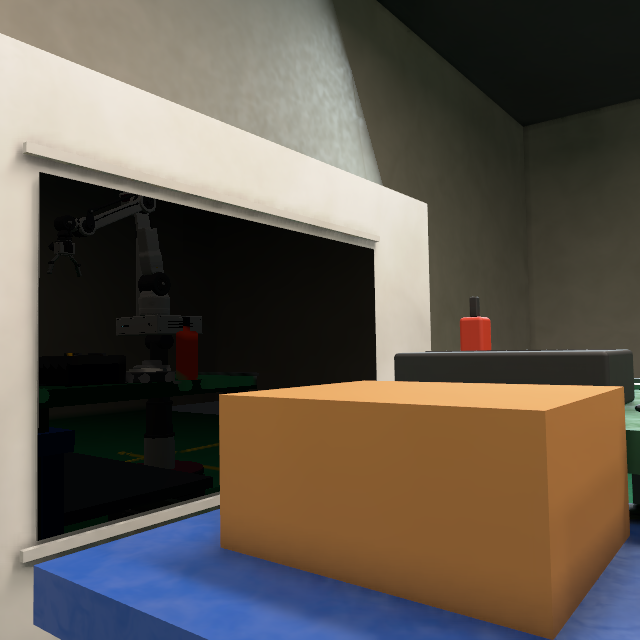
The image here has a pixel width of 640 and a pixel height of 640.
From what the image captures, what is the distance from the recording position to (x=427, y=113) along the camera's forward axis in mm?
5179

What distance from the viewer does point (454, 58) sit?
216.71 inches

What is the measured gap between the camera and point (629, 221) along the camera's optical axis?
650.1 cm

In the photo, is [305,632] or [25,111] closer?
[305,632]

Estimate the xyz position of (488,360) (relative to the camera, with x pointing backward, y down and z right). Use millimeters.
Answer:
(-959, 66, 275)

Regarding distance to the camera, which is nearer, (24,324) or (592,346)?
(24,324)

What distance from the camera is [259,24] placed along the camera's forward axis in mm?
3471

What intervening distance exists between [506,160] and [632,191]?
4.594 ft

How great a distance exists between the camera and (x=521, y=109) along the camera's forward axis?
264.58 inches

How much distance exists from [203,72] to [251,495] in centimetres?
294.2

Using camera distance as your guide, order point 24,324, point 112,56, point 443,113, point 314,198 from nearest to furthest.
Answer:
point 24,324 < point 314,198 < point 112,56 < point 443,113

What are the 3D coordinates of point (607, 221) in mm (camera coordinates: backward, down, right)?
(-6638, -1114, 3253)

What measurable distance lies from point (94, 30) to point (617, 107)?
19.746 feet

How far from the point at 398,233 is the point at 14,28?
1.720m

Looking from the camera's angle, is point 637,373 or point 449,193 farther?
point 637,373

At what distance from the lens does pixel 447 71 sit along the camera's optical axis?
5553 millimetres

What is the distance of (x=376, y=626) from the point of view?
464 mm

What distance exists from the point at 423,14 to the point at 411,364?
4.570m

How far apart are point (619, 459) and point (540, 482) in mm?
260

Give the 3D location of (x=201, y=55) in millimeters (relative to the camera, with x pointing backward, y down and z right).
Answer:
(-3097, -1396, -626)

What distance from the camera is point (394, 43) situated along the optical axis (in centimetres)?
476.0

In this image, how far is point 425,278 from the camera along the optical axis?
2418 millimetres

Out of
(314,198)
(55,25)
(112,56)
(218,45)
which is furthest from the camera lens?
(218,45)
